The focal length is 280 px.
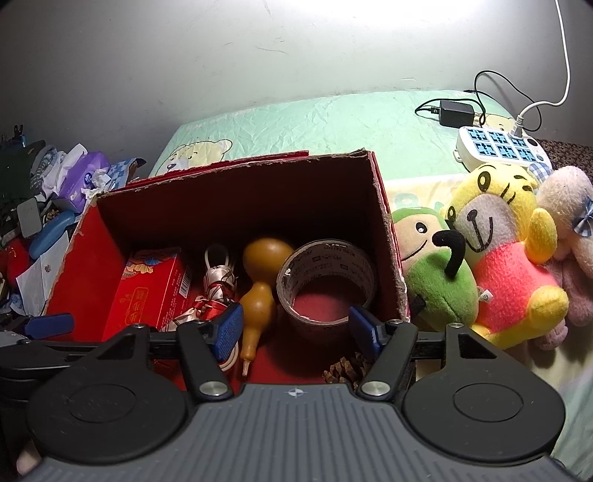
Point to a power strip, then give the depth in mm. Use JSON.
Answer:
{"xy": [500, 148], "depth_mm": 330}

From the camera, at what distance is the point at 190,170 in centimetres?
23.5

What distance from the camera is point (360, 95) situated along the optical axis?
530 mm

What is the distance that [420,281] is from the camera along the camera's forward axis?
0.205 metres

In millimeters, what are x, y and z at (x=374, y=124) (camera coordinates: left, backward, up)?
(-134, -456, 210)

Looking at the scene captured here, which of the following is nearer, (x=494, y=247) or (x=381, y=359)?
(x=381, y=359)

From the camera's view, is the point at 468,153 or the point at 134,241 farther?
the point at 468,153

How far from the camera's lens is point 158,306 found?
0.250 metres

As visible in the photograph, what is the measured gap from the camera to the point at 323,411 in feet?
0.162

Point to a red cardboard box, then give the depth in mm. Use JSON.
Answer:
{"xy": [85, 267], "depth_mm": 227}

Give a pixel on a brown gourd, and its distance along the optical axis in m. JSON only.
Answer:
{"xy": [261, 274], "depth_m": 0.262}

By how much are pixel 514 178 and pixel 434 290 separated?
12.6cm

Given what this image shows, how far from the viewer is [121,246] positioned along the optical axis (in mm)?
288

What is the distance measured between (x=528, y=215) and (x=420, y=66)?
0.476 metres

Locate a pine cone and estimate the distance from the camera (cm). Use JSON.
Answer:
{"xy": [347, 367], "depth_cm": 19.4}

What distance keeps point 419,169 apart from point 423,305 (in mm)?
246

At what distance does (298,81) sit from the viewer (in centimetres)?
52.4

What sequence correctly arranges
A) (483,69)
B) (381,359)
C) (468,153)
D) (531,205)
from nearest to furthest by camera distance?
(381,359) → (531,205) → (468,153) → (483,69)

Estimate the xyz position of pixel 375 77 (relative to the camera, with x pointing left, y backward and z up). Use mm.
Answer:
(-164, -510, 355)

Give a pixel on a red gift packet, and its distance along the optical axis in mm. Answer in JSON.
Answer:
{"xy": [148, 293], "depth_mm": 264}

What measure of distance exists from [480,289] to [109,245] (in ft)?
1.268

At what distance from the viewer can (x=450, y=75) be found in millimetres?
479
